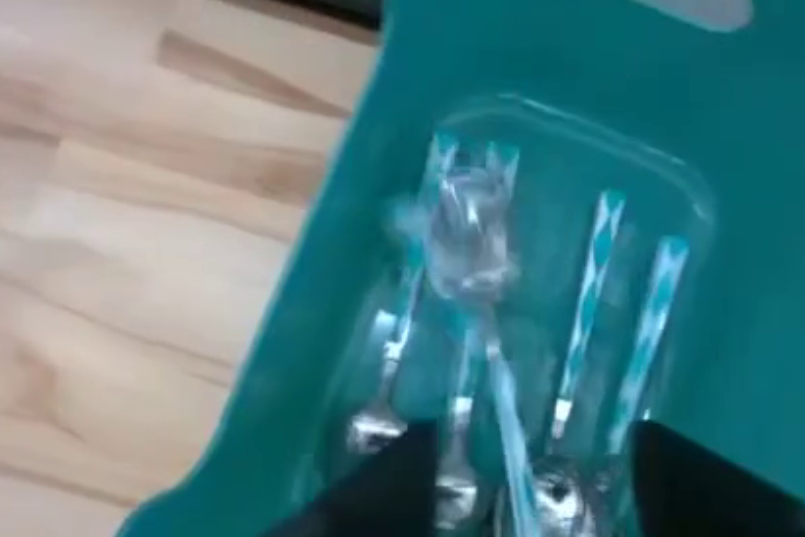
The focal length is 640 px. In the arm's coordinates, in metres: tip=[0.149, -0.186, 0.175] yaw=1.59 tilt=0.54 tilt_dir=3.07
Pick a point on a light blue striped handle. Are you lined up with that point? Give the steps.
Light blue striped handle: at (672, 251)
Going straight down, the gripper lands at: (481, 455)
Offset right in the picture ≈ 0.092 m
Offset up in the picture ≈ 0.096 m
Picture right, in the arm's axes = (cos(yaw), sin(yaw)) = (cos(1.59), sin(1.59)) = (-0.019, 1.000)
Picture up, in the arm's axes = (-sin(yaw), cos(yaw)) = (-1.000, -0.019)
Move = offset right × picture right + offset up × picture up = 0.092 × (-0.019, 1.000) + 0.096 × (-1.000, -0.019) = (-0.098, 0.090) m
New position = tip + move = (0.149, -0.186) + (-0.098, 0.090) = (0.051, -0.096) m
Length of the move = √((-0.098)² + 0.090²) = 0.133 m
Lined up (within 0.02 m)? 0.133 ≥ 0.02, so no
